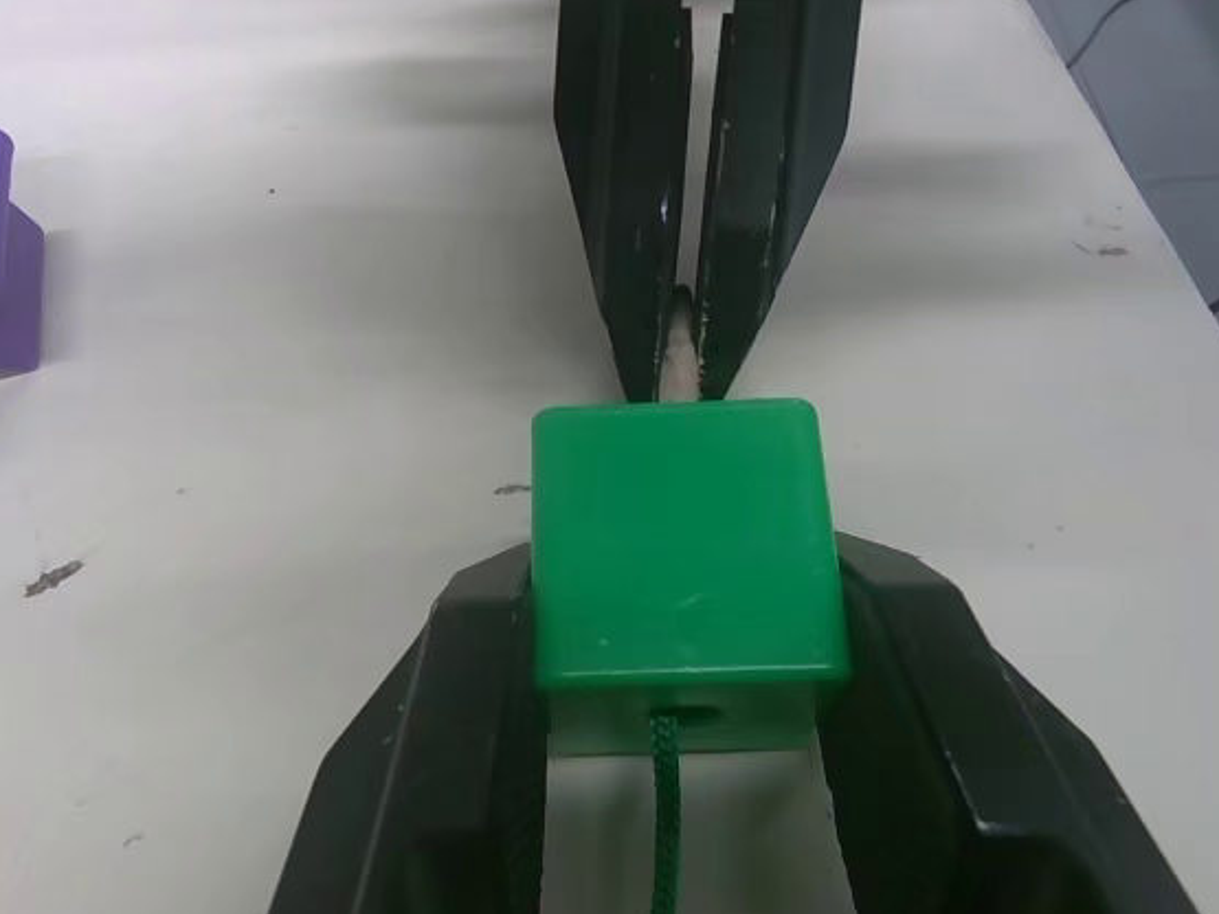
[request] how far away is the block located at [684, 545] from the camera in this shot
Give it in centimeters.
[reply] 8.0 cm
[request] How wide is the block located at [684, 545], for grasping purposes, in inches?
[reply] 1.1 in
